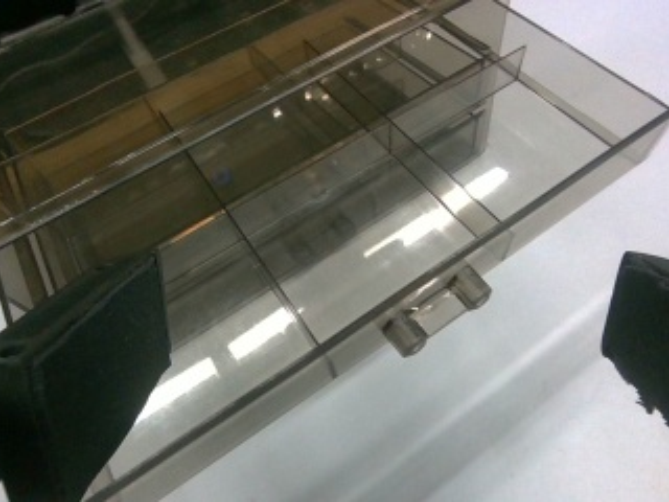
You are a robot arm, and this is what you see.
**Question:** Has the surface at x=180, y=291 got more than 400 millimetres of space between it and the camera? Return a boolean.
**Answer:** false

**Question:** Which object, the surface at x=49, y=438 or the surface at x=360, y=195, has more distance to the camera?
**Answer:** the surface at x=360, y=195

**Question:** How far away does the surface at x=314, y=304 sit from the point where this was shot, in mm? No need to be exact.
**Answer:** 235 millimetres

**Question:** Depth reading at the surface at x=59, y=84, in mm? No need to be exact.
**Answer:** 225 millimetres

